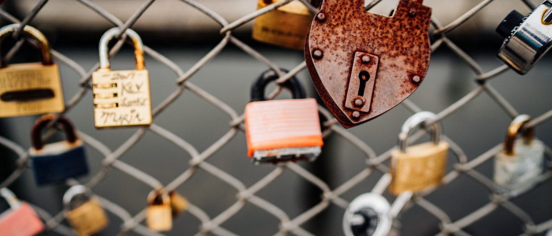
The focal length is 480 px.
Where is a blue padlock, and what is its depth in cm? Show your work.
Position in the image: (57, 154)
Edge pixels: (46, 114), (64, 180)
Size in pixels = √((64 - 46)² + (180 - 114)²) = 68 px
True size ≈ 5.3 cm
Distance from the camera = focal length × true size / size in pixels = 480 × 5.3 / 68 = 37.4 cm
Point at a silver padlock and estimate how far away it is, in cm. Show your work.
Position in the image: (519, 159)
Edge pixels: (512, 196), (527, 115)
Size in pixels = √((527 - 512)² + (196 - 115)²) = 82 px
True size ≈ 6.5 cm
Distance from the camera = focal length × true size / size in pixels = 480 × 6.5 / 82 = 38.0 cm
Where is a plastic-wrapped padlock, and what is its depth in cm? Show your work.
Position in the image: (282, 123)
Edge pixels: (261, 75), (298, 159)
Size in pixels = √((298 - 261)² + (159 - 75)²) = 92 px
True size ≈ 5.8 cm
Distance from the camera = focal length × true size / size in pixels = 480 × 5.8 / 92 = 30.3 cm
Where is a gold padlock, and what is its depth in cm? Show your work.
Position in the image: (121, 88)
Edge pixels: (116, 28), (122, 126)
Size in pixels = √((122 - 116)² + (126 - 28)²) = 98 px
True size ≈ 6.2 cm
Distance from the camera = focal length × true size / size in pixels = 480 × 6.2 / 98 = 30.4 cm
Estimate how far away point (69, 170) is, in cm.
38.1
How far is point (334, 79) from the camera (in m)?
0.265
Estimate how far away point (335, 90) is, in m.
0.265
